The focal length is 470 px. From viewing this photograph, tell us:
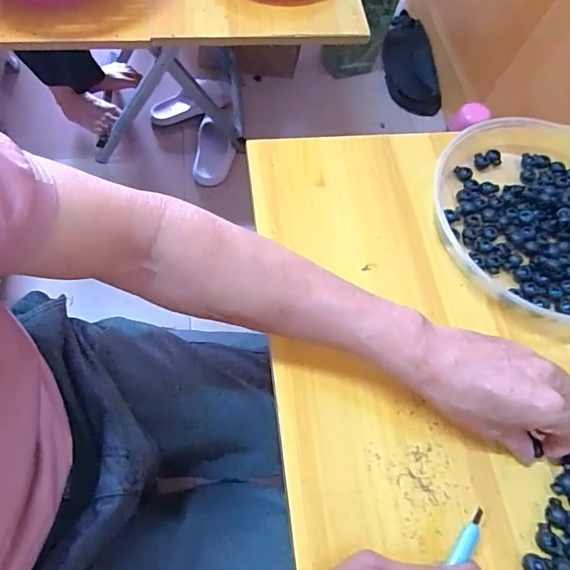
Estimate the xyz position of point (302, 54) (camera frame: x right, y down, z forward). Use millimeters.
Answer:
(46, -619, 1192)

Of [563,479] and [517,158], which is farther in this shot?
[517,158]

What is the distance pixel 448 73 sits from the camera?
1251mm

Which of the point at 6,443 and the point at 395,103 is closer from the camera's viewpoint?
the point at 6,443

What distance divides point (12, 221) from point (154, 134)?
958mm

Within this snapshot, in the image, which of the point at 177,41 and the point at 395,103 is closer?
the point at 177,41

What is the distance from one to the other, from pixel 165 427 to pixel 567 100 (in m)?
0.905

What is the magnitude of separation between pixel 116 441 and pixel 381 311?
25.5 centimetres

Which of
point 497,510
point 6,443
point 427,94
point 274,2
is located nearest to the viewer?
point 6,443

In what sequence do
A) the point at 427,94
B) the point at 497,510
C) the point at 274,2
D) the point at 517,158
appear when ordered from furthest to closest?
the point at 427,94, the point at 274,2, the point at 517,158, the point at 497,510

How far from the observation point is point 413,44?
1.309m

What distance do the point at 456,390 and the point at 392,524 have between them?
4.75 inches

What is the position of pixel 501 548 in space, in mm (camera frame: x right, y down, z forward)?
(161, 196, 410)

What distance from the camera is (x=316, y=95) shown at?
1.280 m

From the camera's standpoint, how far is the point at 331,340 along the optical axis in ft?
1.203

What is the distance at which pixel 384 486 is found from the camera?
0.413m

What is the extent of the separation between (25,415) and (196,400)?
0.180 m

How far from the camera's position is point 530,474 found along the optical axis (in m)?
0.432

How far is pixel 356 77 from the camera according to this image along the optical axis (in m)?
1.242

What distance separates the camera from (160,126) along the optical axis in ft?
3.614

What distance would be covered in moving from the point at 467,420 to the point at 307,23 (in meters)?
0.528

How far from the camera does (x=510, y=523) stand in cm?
41.8

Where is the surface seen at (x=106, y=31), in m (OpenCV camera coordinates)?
(-0.239, -0.340, 0.563)
